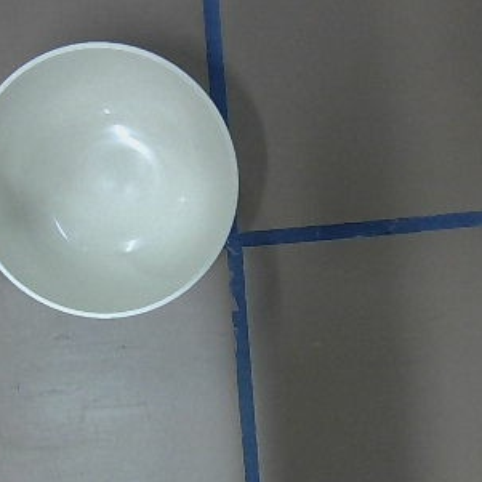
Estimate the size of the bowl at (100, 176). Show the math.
True size ≈ 15.1 cm
Opposite edges: (4, 82), (199, 278)
Apparent size = √((199 - 4)² + (278 - 82)²) = 276 px
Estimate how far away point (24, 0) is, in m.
0.460
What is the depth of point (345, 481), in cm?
50.8
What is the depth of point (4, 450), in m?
0.504
